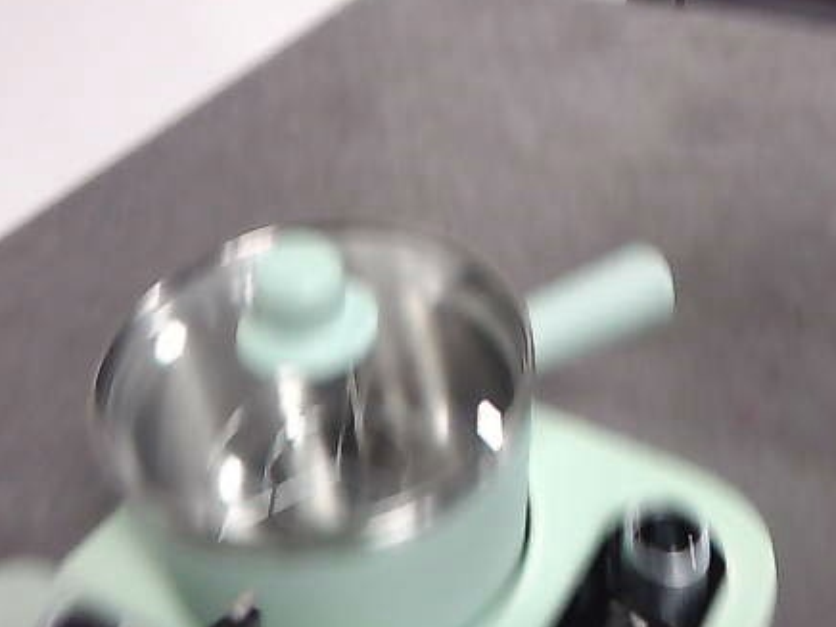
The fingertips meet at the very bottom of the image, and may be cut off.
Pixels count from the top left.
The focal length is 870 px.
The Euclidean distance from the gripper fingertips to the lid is 7.2 inches.
